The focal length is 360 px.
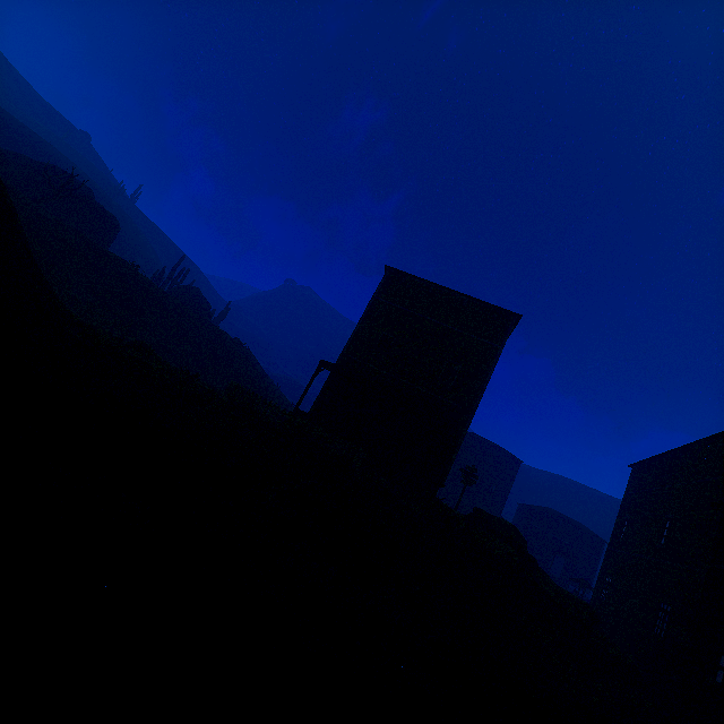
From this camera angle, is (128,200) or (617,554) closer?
(617,554)

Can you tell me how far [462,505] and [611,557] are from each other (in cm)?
2023

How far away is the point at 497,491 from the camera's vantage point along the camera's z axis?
4350cm

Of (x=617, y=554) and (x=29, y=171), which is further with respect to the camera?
(x=29, y=171)

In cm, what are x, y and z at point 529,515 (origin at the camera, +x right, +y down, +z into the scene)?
(2111, 1927, 4550)

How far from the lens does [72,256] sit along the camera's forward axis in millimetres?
24219

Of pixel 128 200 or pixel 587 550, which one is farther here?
pixel 128 200

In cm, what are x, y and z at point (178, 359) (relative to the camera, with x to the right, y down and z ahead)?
(-1469, -23, 2894)

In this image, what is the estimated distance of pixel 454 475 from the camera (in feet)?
144

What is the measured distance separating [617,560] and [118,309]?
36570 millimetres

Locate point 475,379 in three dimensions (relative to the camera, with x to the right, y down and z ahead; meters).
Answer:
(6.13, 0.95, 19.52)

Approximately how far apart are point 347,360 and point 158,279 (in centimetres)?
3317

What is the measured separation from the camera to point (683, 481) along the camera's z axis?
18.5 metres

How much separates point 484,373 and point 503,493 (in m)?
30.2

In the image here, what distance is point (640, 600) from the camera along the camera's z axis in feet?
59.0

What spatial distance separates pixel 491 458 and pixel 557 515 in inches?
417

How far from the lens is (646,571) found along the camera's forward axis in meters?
18.6

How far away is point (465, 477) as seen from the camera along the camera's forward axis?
2484 centimetres

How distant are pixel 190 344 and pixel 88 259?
30.7ft

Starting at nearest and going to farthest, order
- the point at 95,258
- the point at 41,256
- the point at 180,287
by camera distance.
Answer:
1. the point at 41,256
2. the point at 95,258
3. the point at 180,287

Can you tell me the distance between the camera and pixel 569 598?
15.0 m

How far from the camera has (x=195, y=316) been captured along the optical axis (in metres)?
35.2

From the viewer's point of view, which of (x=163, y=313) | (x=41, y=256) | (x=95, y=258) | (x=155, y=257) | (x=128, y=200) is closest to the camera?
(x=41, y=256)
